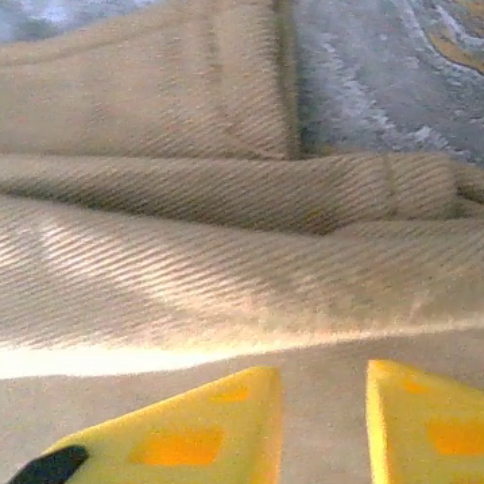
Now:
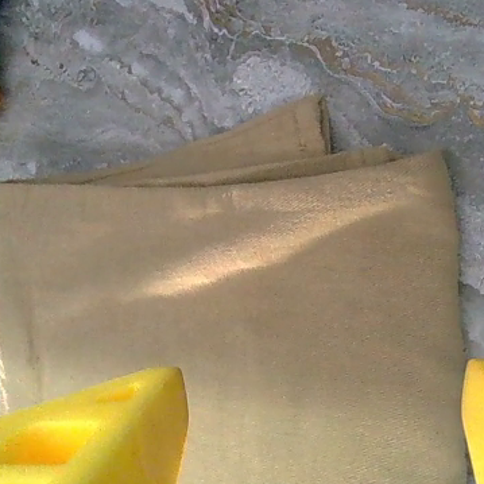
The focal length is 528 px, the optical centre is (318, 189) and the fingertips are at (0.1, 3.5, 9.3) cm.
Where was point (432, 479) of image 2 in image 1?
out of view
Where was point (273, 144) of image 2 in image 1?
[153, 100]
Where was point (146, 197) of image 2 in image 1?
out of view
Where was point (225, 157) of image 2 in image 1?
[40, 109]
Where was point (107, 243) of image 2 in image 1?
out of view
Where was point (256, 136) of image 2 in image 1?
[116, 69]
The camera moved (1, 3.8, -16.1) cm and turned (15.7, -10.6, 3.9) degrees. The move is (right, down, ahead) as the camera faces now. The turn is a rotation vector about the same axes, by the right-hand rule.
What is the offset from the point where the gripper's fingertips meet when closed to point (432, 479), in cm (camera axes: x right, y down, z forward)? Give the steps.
In image 1: out of view, so can't triangulate
Depth by eye ≈ 24.5 cm
Right of the camera = (x - centre x) · depth / focal length = (432 - 318) · 24.5 / 528 = 5.3 cm
Down from the camera = (y - centre y) · depth / focal length = (479 - 189) · 24.5 / 528 = 13.5 cm
From the fingertips = (right, down, depth) - fingertips = (5.3, 13.5, 24.5) - (0.1, 3.5, 9.3) = (5.2, 10.0, 15.2) cm
Between the fingers? no
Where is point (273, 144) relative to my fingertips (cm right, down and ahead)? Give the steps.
In image 1: (153, 100)
Lens distortion: small
Without the rotation = (153, 100) rotated by (-15.7, 10.6, -3.9) degrees = (256, 254)
Shift in y = 254 - 144 = 110 px
Pixels from centre = 254 - 189 = 65 px
Depth = (focal length · move down - pixels from centre · move ahead) / shift = (528 · 3.8 - 65 · (-16.1)) / 110 = (2006.4 - (-1046.5)) / 110 = 3052.9 / 110 = 27.8 cm
Right of the camera = (x - centre x) · depth / focal length = (273 - 318) · 27.8 / 528 = -2.4 cm
Down from the camera = (y - centre y) · depth / focal length = (144 - 189) · 27.8 / 528 = -2.4 cm
From the fingertips = (right, down, depth) - fingertips = (-2.4, -2.4, 27.8) - (0.1, 3.5, 9.3) = (-2.5, -5.9, 18.5) cm
Between the fingers? no
